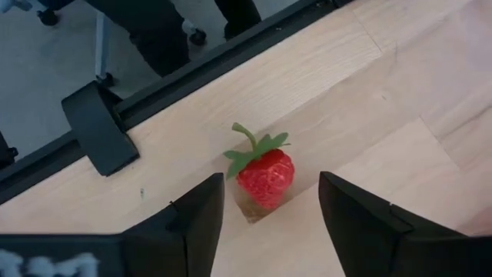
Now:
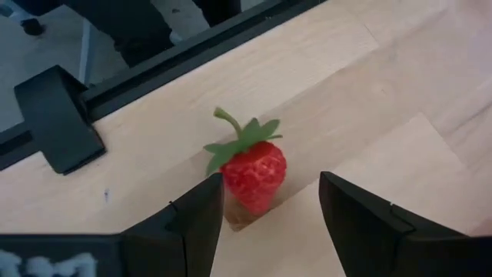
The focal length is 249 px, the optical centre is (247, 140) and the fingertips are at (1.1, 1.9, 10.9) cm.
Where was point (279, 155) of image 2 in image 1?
[288, 162]
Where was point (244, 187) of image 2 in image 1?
[258, 189]
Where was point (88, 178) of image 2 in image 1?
[126, 179]
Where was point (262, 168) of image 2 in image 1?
[273, 174]
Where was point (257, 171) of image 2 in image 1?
[269, 177]
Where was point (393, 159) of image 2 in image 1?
[391, 160]
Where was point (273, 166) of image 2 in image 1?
[283, 172]
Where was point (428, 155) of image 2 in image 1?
[423, 156]
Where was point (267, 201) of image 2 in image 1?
[277, 200]
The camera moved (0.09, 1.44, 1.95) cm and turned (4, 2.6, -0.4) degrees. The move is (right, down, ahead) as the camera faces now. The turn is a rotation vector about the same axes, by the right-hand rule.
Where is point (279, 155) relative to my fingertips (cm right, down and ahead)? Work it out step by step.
Match in image 1: (288, 162)
Lens distortion: small
Without the rotation = (288, 162) rotated by (-4, -2.6, 0.4) degrees = (277, 180)
Disparity in y = 180 - 155 = 25 px
Pixels from centre = 180 - 140 = 40 px
Depth = (focal length * move down - pixels from centre * move ahead) / disparity = (249 * 1.44 - 40 * 1.95) / 25 = (358.56 - 78) / 25 = 280.56 / 25 = 11.2 cm
Right of the camera = (x - centre x) * depth / focal length = (279 - 247) * 11.2 / 249 = 1.4 cm
Down from the camera = (y - centre y) * depth / focal length = (155 - 140) * 11.2 / 249 = 0.7 cm
From the fingertips = (right, down, depth) - fingertips = (1.4, 0.7, 11.2) - (1.1, 1.9, 10.9) = (0.3, -1.2, 0.3) cm
Would closing now pinch that exact spot? maybe
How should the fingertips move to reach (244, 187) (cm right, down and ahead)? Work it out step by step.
Match in image 1: (258, 189)
Lens distortion: small
Without the rotation = (258, 189) rotated by (-4, -2.6, 0.4) degrees = (246, 207)
Disparity in y = 207 - 187 = 20 px
Pixels from centre = 207 - 140 = 67 px
Depth = (focal length * move down - pixels from centre * move ahead) / disparity = (249 * 1.44 - 67 * 1.95) / 20 = (358.56 - 130.65) / 20 = 227.91 / 20 = 11.4 cm
Right of the camera = (x - centre x) * depth / focal length = (244 - 247) * 11.4 / 249 = -0.1 cm
Down from the camera = (y - centre y) * depth / focal length = (187 - 140) * 11.4 / 249 = 2.2 cm
From the fingertips = (right, down, depth) - fingertips = (-0.1, 2.2, 11.4) - (1.1, 1.9, 10.9) = (-1.2, 0.3, 0.5) cm
Would closing now pinch that exact spot? yes
